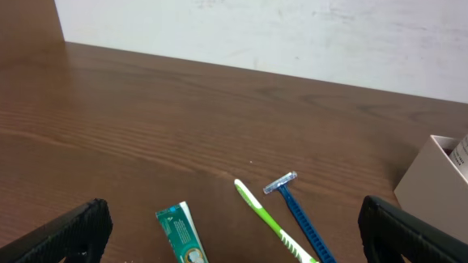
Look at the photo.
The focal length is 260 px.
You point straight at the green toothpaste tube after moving 5.3cm left and 13.5cm down.
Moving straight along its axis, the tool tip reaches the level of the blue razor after 17.8cm.
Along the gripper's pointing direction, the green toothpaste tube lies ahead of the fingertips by 12.0cm.
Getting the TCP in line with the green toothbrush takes 6.5cm right and 14.8cm down.
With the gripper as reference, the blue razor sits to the right.
